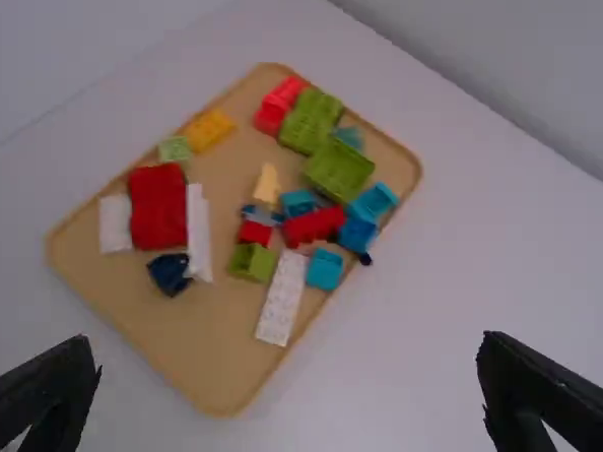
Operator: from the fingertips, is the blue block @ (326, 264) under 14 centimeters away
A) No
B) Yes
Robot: A)
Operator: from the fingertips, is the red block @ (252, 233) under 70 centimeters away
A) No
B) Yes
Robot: B)
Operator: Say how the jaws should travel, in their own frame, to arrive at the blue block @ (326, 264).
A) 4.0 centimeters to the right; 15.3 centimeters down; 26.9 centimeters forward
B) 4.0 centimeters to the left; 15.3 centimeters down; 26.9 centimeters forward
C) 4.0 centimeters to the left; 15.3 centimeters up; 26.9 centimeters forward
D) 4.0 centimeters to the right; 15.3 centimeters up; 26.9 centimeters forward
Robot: A)
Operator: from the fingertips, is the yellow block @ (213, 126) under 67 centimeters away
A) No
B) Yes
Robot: B)
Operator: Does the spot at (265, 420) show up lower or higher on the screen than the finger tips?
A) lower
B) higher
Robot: A)
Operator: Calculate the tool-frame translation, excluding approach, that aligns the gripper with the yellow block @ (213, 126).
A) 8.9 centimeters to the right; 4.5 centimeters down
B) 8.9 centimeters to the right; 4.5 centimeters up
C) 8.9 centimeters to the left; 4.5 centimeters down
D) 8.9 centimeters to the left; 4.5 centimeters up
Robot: C)
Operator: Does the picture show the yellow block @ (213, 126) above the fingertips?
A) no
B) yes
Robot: B)
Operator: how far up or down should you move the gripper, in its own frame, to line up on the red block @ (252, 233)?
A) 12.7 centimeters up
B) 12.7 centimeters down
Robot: B)
